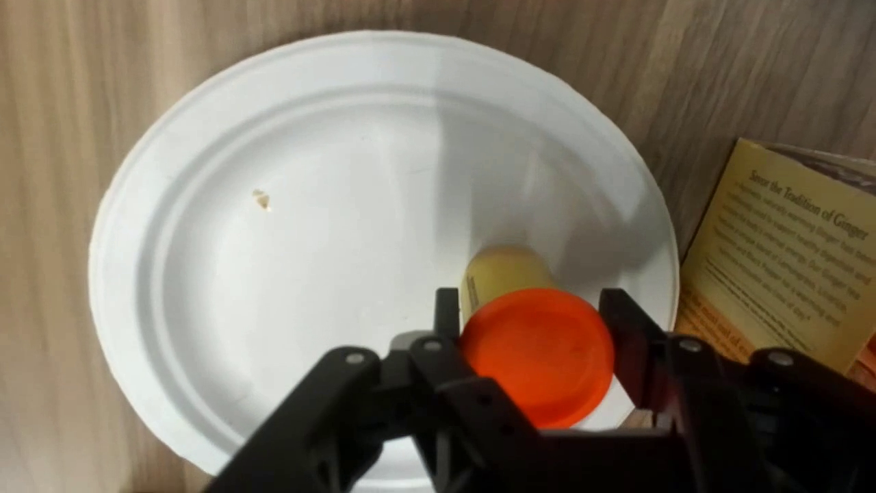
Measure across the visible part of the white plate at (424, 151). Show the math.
Actual size ≈ 19.5 cm
Opposite edges: (92, 309), (625, 139)
Size in pixels = sqrt((625 - 92)^2 + (309 - 139)^2) = 559 px
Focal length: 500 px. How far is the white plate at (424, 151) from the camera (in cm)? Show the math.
Distance = focal length * actual size / size in pixels = 500 * 19.5 / 559 = 17.4 cm
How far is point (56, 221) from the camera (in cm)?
18.7
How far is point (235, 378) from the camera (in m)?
0.220
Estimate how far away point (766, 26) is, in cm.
16.7
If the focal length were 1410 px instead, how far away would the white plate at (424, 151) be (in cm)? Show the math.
Distance = focal length * actual size / size in pixels = 1410 * 19.5 / 559 = 49.2 cm
